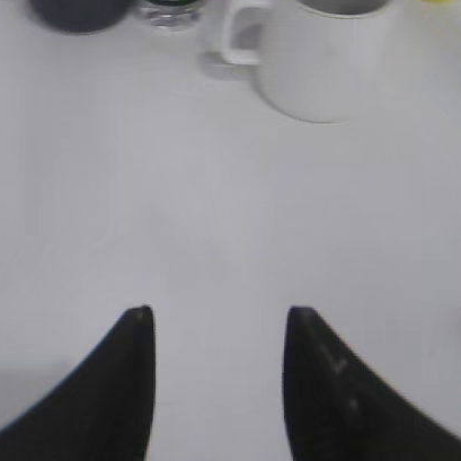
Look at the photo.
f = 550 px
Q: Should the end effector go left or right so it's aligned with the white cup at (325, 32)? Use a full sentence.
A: Aligning the TCP with the white cup at (325, 32) requires a shift to the right.
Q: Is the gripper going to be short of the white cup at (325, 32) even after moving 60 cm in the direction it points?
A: no
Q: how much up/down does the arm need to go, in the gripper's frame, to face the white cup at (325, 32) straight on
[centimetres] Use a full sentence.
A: The vertical component of the white cup at (325, 32)'s offset from the gripper axis, in the wrist image, is 4.5 cm up.
